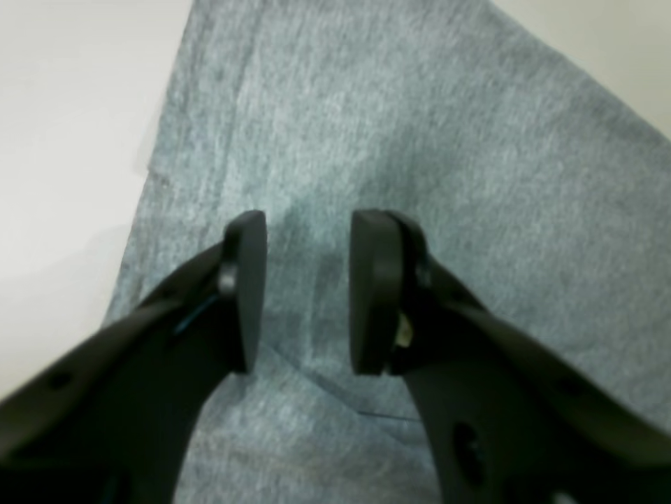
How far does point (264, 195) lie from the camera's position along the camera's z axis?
157 mm

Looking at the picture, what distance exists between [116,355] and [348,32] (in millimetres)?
155

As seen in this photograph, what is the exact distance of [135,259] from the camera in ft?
0.482

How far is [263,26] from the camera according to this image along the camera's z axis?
15.2 centimetres

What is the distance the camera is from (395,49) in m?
0.170

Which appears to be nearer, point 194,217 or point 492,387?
point 492,387

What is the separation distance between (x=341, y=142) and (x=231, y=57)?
0.055 meters

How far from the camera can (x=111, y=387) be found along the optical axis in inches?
2.33

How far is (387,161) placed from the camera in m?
0.173

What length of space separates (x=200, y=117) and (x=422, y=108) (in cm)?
9.7

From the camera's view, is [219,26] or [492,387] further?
[219,26]

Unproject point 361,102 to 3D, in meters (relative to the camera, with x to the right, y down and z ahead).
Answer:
(0.011, -0.065, 0.166)

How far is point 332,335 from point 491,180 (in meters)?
0.109

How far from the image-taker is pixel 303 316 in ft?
0.546

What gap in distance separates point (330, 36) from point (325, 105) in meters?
0.029

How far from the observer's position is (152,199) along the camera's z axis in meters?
0.147

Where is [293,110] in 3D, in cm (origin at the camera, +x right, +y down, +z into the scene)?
(-1.8, -5.8, 15.8)

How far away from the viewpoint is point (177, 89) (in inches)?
5.79

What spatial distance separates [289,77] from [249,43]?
0.065 ft

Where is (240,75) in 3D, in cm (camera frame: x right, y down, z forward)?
(-3.8, -7.1, 15.2)
